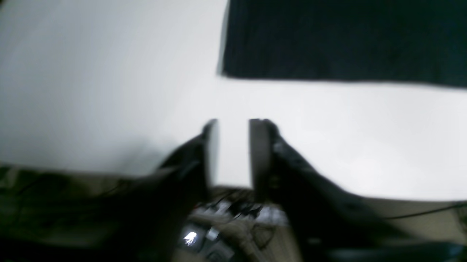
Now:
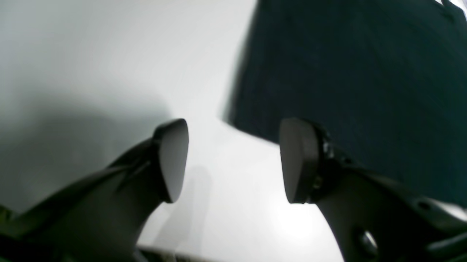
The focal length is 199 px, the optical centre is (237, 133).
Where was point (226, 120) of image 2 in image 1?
[224, 74]
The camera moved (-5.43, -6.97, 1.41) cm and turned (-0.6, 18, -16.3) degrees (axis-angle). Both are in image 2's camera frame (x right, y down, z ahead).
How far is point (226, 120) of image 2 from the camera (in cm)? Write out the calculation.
In image 1: (224, 74)
Lens distortion: small
Corrected for the turn = (224, 74) rotated by (0.6, -18, 16.3) degrees = (178, 58)
Parallax in y = 58 - 120 = -62 px
Pixels from centre = 58 - 133 = -75 px
Depth = (focal length * move down - pixels from centre * move ahead) / parallax = (199 * (-6.97) - (-75) * 1.41) / (-62) = (-1387.03 - (-105.75)) / (-62) = -1281.28 / (-62) = 20.7 cm
